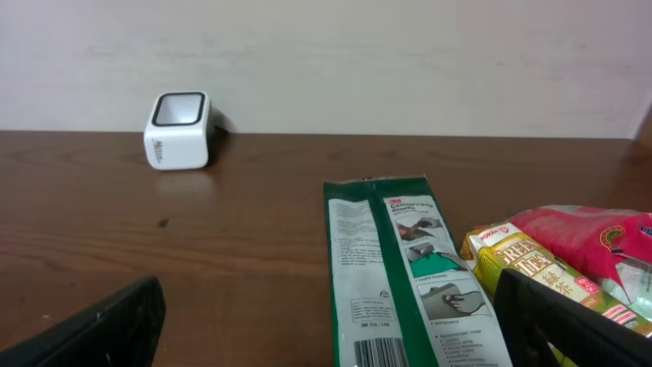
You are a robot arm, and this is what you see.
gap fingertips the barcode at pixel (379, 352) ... 17 centimetres
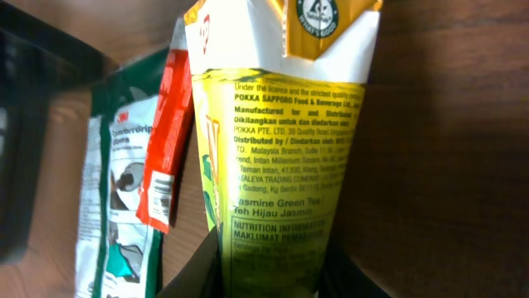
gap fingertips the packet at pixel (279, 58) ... 7 centimetres
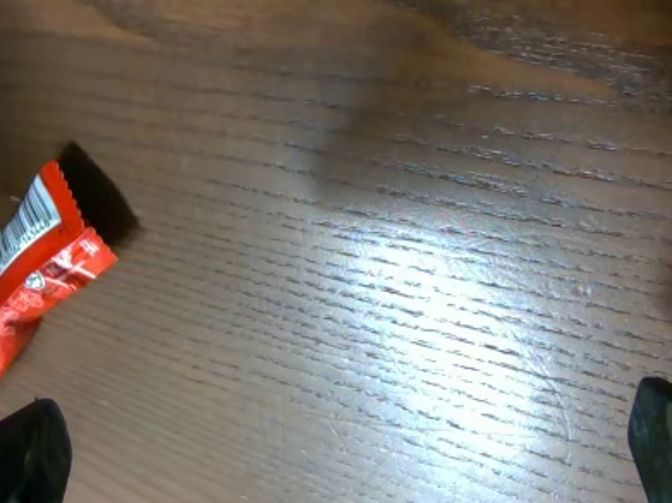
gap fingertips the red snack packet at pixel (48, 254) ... 11 centimetres
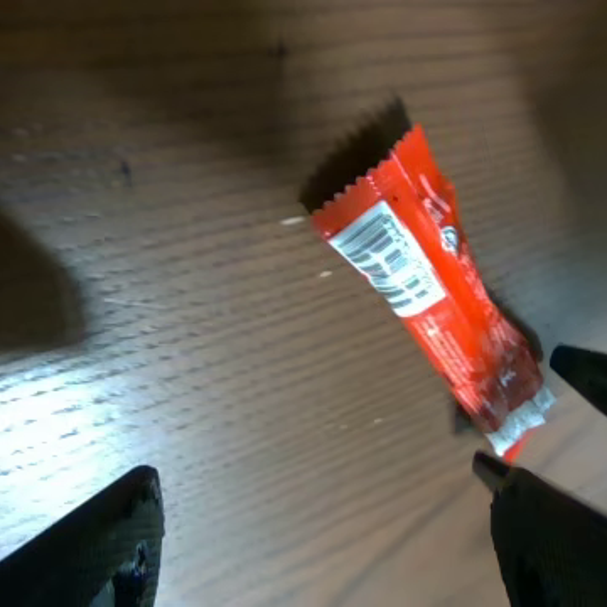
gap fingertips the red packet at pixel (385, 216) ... 6 centimetres
